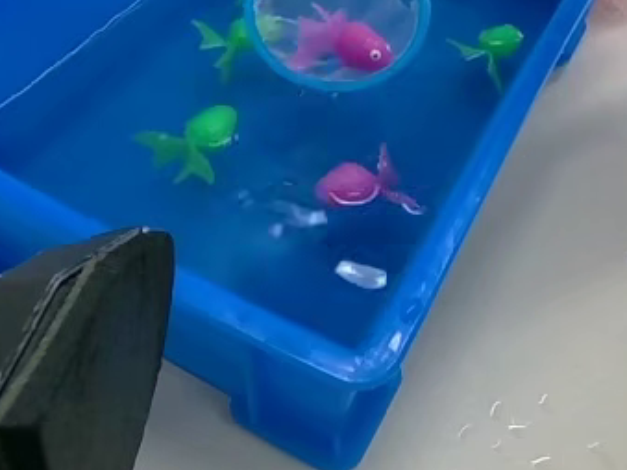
[request] Could you work out the distance between the point at (54, 106) and the point at (122, 467)? [cm] Number only.
[reply] 22.6
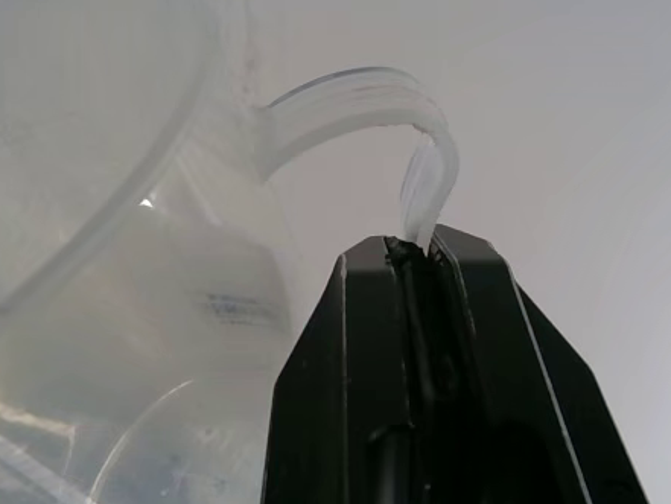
[request] Could you work out the distance between the point at (96, 43) and the point at (464, 354)? [cm] Number only.
[reply] 12.3
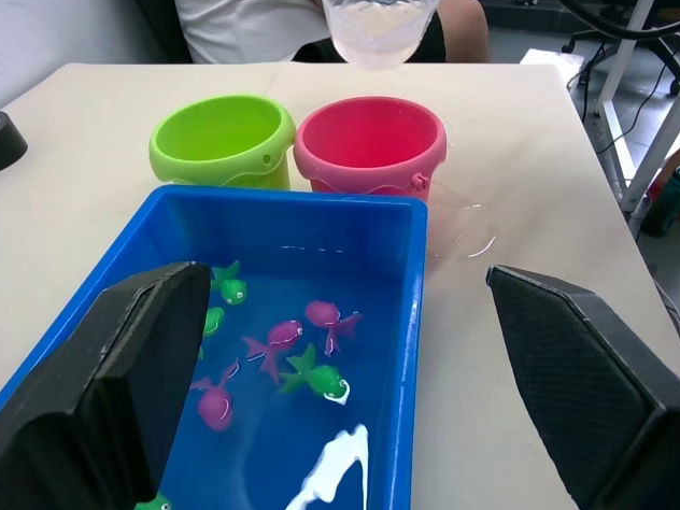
[request] Could you work out the distance between the point at (255, 99) and the point at (352, 415)? [cm] Number only.
[reply] 28.3
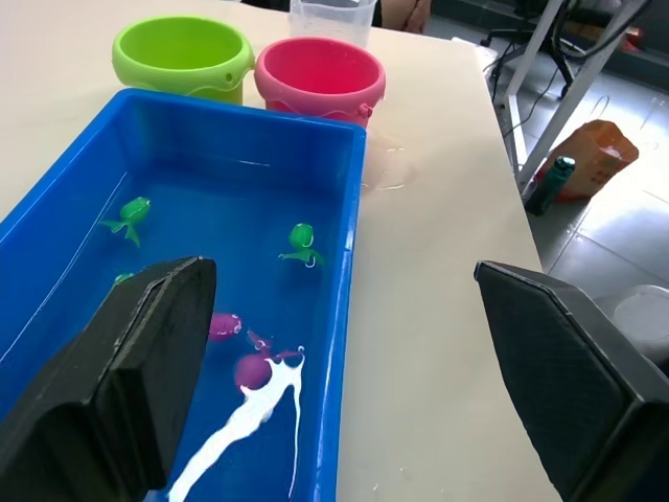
[request] Could you work out the distance between the point at (341, 189) and the point at (290, 412)? [cm] Number only.
[reply] 17.8
